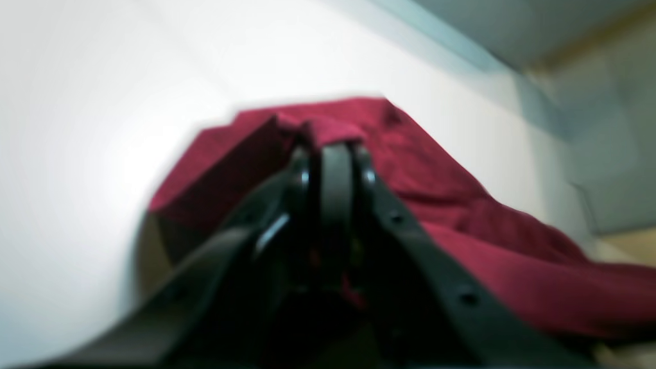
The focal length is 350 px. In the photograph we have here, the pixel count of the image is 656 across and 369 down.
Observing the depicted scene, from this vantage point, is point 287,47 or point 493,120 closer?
point 287,47

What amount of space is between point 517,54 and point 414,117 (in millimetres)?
357

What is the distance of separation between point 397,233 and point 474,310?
2.5 centimetres

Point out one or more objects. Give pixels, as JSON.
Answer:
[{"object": "red cloth", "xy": [484, 234]}]

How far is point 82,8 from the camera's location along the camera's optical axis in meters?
0.290

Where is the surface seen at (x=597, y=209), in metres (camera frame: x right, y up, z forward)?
(0.508, -0.047, 0.657)

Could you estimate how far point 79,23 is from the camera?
284 millimetres

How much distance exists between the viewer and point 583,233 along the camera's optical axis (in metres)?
0.643

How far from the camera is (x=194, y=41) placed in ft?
1.106

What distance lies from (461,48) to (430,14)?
81 mm

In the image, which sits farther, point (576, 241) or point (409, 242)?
point (576, 241)

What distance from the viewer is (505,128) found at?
60.9 cm

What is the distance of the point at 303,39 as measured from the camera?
417mm

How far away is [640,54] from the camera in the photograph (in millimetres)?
639

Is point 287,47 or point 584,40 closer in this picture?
point 287,47

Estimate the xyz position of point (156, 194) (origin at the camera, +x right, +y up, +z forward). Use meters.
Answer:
(-0.133, -0.008, 0.269)

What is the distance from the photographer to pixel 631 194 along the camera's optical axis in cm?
61.9

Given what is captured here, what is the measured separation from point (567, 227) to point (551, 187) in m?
0.075
